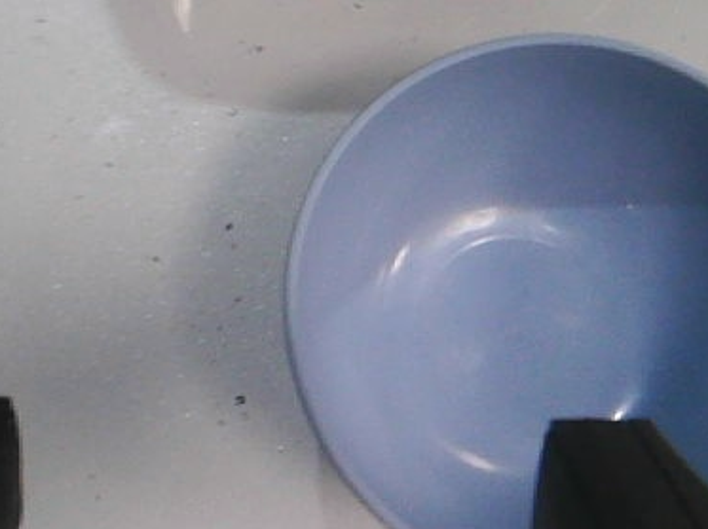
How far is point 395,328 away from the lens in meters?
0.276

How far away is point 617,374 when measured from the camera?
0.273 metres

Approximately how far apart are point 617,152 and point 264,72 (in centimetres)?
10.9

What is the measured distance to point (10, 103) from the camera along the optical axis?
0.286m

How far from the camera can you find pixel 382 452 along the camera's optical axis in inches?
10.18

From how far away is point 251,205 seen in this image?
28.3cm

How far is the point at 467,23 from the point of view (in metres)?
0.301

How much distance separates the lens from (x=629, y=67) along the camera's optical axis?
0.246 metres

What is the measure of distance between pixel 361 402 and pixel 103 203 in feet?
0.324

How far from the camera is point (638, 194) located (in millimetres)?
272

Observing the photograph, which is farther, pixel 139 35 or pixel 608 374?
pixel 139 35

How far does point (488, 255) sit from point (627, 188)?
0.043 metres

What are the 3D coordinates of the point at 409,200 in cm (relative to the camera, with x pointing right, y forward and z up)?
(1.6, 27.3, 1.9)

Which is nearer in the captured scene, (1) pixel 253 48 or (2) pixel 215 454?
(2) pixel 215 454

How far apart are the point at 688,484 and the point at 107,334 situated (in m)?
0.204

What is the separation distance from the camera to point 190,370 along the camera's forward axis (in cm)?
27.1

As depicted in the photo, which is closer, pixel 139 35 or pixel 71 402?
pixel 71 402

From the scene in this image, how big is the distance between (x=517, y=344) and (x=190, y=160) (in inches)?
4.45

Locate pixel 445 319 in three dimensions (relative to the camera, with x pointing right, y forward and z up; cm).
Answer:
(2.7, 27.6, -1.6)

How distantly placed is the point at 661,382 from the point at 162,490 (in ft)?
0.470

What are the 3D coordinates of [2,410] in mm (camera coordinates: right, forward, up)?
(-39, 102, -16)
